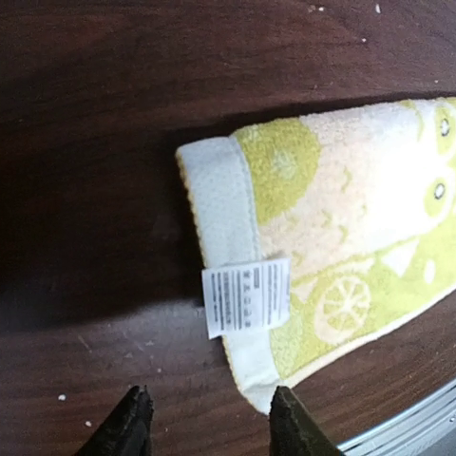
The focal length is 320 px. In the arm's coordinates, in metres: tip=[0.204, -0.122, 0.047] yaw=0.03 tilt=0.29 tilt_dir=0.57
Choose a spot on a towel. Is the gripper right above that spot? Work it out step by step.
Towel: pixel (379, 197)
Going straight down, the gripper lands at: (185, 334)
Gap right in the image ≈ 0.083 m
Gap up in the image ≈ 0.061 m
Image right, in the arm's axes = (cos(yaw), sin(yaw)) = (cos(0.03), sin(0.03)) = (1.000, 0.030)
Image up, in the arm's axes = (-sin(yaw), cos(yaw)) = (-0.030, 1.000)
Move = gap right * image right + gap up * image up = 0.083 * (1.000, 0.030) + 0.061 * (-0.030, 1.000) = (0.081, 0.063) m
New position = tip + move = (0.204, -0.122) + (0.081, 0.063) = (0.285, -0.059) m
Length of the move = sqrt(0.081^2 + 0.063^2) = 0.103 m
Lined up (within 0.02 m)? 0.103 >= 0.02, so no
